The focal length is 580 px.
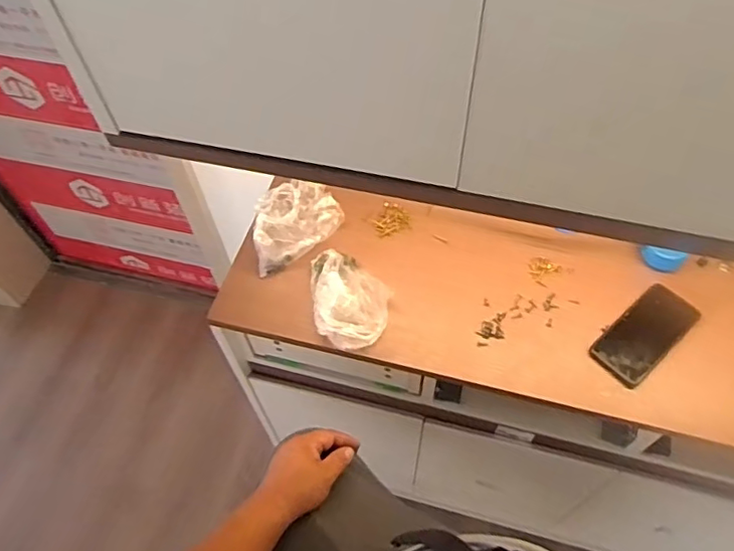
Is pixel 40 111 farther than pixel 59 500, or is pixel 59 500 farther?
pixel 59 500

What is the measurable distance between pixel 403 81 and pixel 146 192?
157.5cm

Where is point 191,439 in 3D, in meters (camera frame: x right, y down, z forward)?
(-0.645, 0.604, 2.130)

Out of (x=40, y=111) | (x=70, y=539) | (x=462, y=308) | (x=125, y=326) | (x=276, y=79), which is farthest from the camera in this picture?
(x=125, y=326)

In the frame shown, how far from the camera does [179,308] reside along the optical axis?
2.277 m

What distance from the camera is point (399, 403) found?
1.020m

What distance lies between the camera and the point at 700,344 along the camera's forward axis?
817 mm

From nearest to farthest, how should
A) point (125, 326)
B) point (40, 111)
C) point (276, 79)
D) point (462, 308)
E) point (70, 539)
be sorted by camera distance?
point (276, 79) < point (462, 308) < point (40, 111) < point (70, 539) < point (125, 326)

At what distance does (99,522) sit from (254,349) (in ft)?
5.136

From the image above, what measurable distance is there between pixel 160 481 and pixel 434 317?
166.0cm

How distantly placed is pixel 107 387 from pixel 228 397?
0.536 metres

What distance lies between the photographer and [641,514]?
1.163 m

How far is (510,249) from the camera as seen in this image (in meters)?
0.943

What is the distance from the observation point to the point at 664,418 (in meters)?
0.798

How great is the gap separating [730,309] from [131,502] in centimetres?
204.1

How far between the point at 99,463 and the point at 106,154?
3.932 ft

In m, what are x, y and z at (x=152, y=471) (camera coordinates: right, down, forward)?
(-0.789, 0.719, 2.131)

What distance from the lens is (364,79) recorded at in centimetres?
56.8

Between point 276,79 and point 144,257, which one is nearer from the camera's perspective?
point 276,79

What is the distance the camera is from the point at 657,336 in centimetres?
82.7

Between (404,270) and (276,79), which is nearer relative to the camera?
(276,79)

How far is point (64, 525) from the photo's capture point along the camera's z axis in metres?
2.121

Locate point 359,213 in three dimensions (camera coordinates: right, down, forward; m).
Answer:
(-0.013, -0.104, 0.976)
